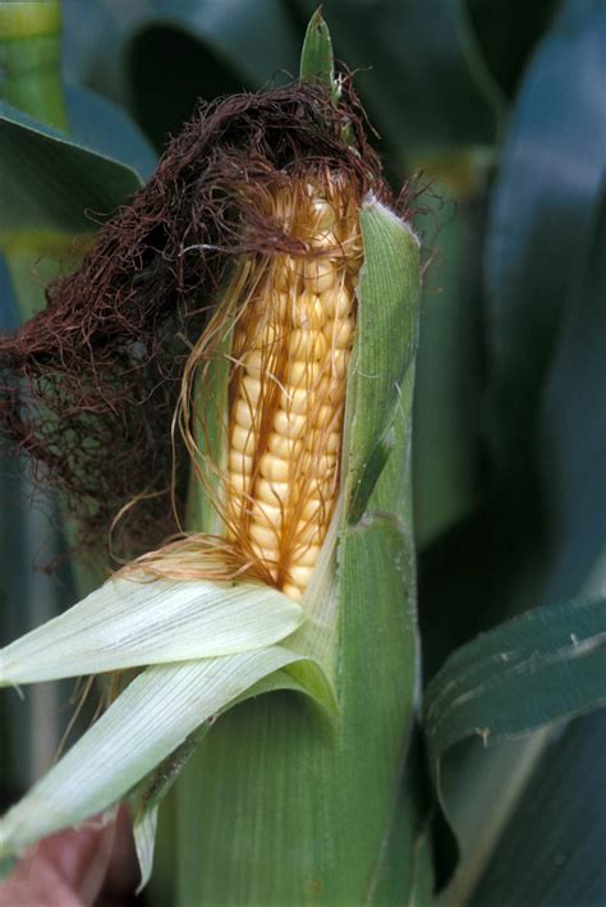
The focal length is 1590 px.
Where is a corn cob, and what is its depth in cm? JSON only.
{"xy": [293, 385], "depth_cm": 45.0}
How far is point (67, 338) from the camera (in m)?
0.460
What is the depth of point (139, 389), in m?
0.490
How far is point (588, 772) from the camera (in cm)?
56.8
